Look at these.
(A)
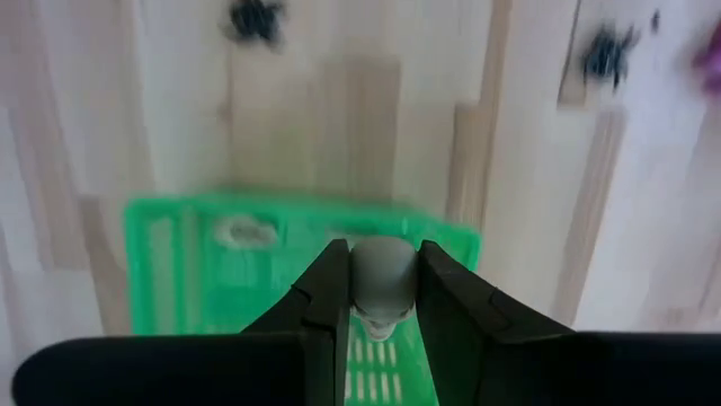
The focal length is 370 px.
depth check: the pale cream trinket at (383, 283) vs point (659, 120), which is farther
point (659, 120)

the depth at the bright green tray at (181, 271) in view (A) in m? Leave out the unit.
0.19

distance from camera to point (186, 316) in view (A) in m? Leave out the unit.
0.20

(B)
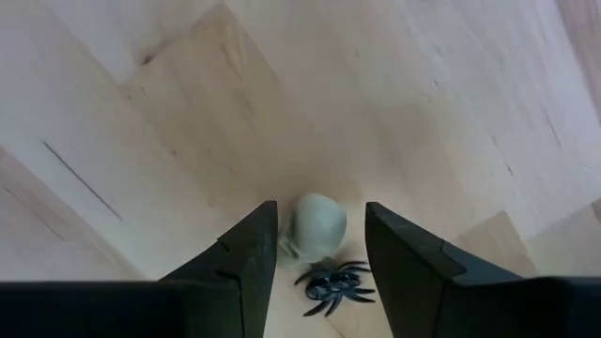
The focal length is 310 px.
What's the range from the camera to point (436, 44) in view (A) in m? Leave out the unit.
0.19

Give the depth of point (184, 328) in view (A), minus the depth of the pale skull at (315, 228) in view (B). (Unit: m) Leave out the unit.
0.10

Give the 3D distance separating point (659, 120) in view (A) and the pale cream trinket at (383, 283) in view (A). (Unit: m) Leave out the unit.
0.21

